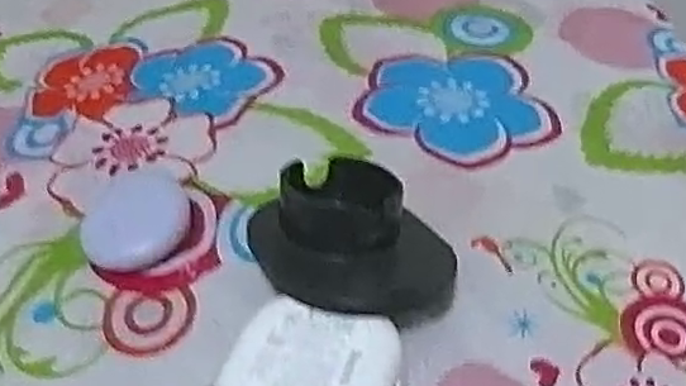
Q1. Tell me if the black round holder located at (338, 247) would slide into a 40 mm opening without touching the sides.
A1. No

